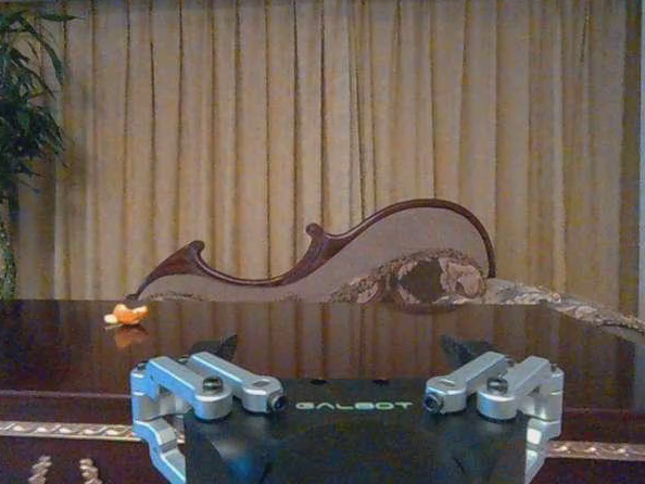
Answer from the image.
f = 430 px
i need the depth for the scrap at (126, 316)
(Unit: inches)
23.2 in.
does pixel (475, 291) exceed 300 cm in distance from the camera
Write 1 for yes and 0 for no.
0
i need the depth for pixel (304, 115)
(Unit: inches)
95.6 in.
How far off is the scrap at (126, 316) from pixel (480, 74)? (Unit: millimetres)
2401 mm.
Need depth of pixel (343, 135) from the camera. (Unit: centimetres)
239.2 cm.
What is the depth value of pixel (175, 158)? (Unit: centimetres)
251.4 cm.
